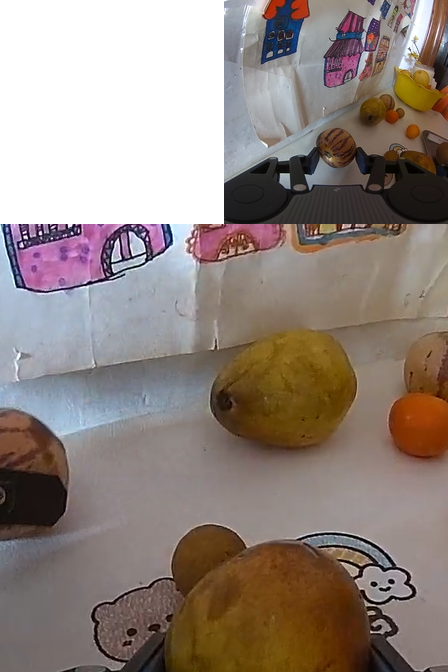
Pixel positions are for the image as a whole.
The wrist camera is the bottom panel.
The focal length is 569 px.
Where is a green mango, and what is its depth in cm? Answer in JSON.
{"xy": [285, 398], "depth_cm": 24.2}
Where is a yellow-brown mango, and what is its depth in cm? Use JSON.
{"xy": [267, 663], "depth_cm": 11.0}
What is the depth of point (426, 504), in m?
0.244
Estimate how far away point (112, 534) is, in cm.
22.2
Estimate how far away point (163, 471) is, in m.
0.256
